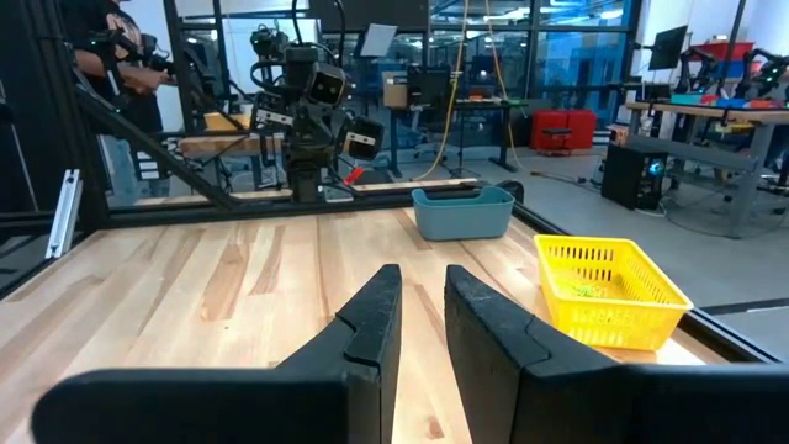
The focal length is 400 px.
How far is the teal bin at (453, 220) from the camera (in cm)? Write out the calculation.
Physical span ≈ 14.6 cm
Edge pixels: (415, 215), (511, 211)
Apparent span = √((511 - 415)² + (215 - 211)²) = 96 px
Depth = focal length · physical span / apparent span = 400 · 14.6 / 96 = 60.8 cm
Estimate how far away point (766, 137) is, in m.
2.789
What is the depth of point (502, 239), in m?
0.619
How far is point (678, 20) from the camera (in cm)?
406.0
